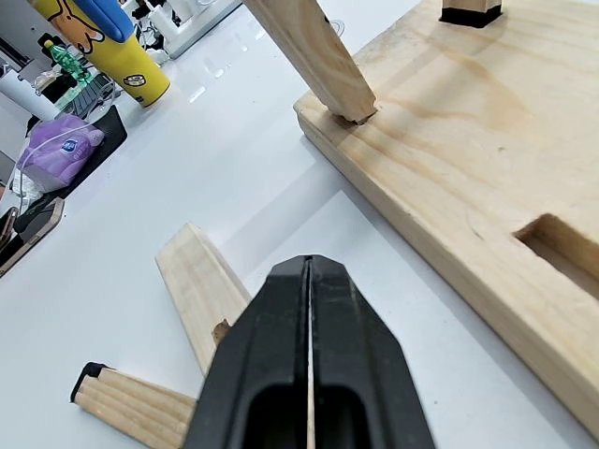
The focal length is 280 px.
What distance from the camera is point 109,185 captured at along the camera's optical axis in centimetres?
38.2

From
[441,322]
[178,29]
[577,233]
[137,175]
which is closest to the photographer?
[577,233]

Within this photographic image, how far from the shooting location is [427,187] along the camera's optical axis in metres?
0.118

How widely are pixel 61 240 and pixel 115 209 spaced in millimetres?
104

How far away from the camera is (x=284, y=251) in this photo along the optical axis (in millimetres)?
170

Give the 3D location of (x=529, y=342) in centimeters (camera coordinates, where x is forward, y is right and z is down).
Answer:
(8.4, 6.6, 2.9)

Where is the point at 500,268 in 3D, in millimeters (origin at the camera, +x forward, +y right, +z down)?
(90, 61, 8)

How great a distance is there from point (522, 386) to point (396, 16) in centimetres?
29.1

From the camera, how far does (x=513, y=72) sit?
128 millimetres

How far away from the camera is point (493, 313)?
0.312ft

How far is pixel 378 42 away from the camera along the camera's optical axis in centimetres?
19.6

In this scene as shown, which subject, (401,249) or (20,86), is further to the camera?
(20,86)

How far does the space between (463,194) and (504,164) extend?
0.060 feet

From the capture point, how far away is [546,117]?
0.359 ft

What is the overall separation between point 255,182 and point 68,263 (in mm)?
252

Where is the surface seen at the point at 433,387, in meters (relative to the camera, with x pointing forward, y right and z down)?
(0.103, 0.046, 0.052)

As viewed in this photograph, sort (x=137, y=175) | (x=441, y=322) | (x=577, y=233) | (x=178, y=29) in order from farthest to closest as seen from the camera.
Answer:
(x=178, y=29) > (x=137, y=175) > (x=441, y=322) > (x=577, y=233)

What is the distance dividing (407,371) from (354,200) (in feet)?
0.394

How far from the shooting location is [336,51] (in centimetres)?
13.3

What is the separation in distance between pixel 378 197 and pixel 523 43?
0.331 feet

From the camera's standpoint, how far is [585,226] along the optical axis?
0.085 meters

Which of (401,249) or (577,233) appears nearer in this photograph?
(577,233)

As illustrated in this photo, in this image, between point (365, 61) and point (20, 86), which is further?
point (20, 86)
